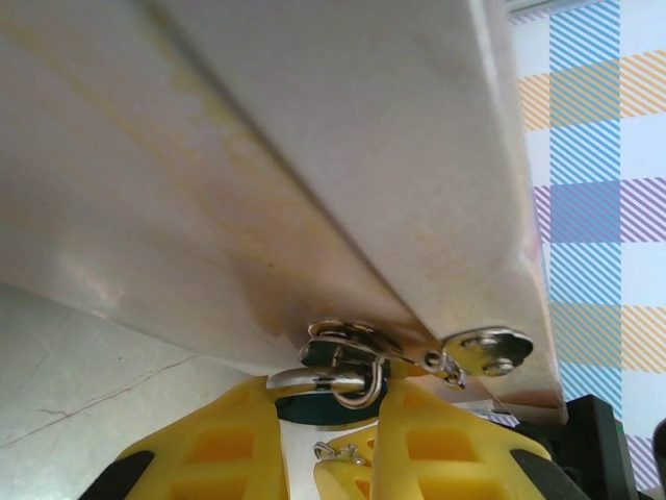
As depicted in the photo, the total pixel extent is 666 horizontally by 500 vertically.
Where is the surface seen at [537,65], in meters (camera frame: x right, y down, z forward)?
(0.328, -0.290, 0.631)

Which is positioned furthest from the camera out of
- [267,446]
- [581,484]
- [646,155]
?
[646,155]

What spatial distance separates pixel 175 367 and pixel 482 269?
11.1 cm

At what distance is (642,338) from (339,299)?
0.647 metres

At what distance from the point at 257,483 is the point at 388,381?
0.036 metres

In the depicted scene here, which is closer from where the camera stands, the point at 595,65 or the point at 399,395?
the point at 399,395

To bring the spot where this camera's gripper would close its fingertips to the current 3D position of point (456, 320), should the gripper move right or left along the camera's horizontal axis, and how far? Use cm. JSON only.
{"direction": "right", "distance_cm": 2.3}

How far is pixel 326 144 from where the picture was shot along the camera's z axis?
0.045 m

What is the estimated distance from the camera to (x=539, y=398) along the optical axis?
0.124 metres

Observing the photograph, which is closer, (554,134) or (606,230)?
(606,230)

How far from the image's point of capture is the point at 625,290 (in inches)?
22.08

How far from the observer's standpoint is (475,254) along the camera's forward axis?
5.8 cm

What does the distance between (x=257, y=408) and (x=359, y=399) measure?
20mm

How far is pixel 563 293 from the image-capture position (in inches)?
23.65

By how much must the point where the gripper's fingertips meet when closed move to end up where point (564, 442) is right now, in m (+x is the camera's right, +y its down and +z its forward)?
(0.085, 0.034, 0.053)

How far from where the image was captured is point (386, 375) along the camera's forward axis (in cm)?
8.4

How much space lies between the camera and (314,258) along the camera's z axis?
0.215ft

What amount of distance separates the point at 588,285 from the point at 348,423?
25.03 inches

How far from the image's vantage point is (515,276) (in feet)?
0.203

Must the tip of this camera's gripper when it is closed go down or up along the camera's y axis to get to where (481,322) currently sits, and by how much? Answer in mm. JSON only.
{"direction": "up", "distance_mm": 22}

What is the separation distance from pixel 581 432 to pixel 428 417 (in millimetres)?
105

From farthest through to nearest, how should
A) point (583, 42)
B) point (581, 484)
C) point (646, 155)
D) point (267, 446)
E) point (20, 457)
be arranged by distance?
point (583, 42), point (646, 155), point (581, 484), point (20, 457), point (267, 446)

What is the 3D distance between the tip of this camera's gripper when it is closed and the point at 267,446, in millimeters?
31

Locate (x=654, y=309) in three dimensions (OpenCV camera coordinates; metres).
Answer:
(0.440, 0.079, 0.544)

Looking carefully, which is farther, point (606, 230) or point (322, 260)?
point (606, 230)

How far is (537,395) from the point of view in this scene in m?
0.121

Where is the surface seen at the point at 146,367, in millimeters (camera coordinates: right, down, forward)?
(-56, 36, 126)
